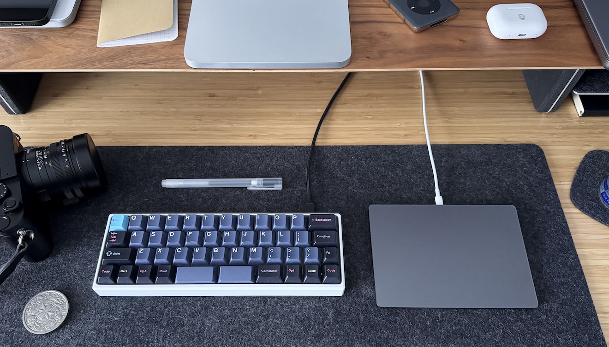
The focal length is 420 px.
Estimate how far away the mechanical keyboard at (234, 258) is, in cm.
49.8
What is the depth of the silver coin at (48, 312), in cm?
48.5
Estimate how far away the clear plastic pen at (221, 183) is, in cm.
57.0
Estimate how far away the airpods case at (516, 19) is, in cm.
50.4
